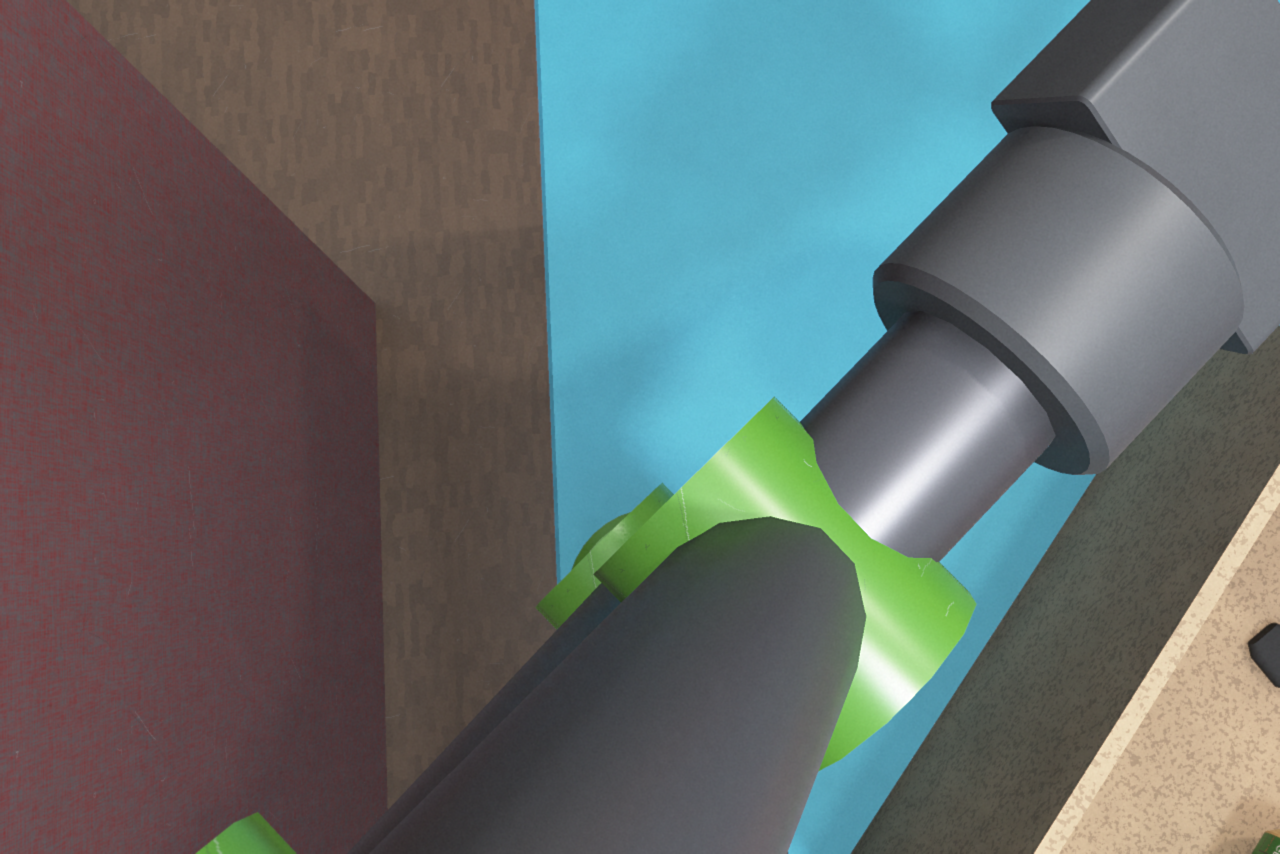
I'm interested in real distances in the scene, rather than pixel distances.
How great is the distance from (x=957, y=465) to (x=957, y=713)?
1.018 feet

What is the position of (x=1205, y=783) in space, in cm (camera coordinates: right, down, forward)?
(26.8, 16.9, 56.0)

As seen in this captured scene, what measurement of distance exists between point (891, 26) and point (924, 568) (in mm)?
408

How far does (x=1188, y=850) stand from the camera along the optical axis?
1.826 feet

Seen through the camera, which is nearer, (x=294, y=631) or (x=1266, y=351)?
(x=1266, y=351)

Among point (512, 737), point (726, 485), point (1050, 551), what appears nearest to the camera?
point (512, 737)

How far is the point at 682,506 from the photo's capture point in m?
0.259

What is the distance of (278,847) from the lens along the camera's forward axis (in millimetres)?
105

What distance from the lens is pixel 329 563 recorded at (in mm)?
1106

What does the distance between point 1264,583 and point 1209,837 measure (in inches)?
4.85

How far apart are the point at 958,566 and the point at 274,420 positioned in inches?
23.24

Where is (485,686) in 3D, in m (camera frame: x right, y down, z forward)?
(-0.174, 0.293, 1.333)

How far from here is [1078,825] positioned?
0.557 m

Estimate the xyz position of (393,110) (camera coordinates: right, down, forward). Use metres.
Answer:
(-0.292, -0.375, 1.399)

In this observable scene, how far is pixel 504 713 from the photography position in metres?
0.211

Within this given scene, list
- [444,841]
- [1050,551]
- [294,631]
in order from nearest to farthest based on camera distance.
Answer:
[444,841]
[1050,551]
[294,631]

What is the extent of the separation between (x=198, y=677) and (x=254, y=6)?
94.6cm

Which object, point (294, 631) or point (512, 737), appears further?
point (294, 631)

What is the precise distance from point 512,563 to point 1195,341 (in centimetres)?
112.7

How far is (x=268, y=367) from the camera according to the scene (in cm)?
93.9

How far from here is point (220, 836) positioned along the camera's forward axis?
0.094 m

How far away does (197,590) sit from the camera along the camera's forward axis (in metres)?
0.761
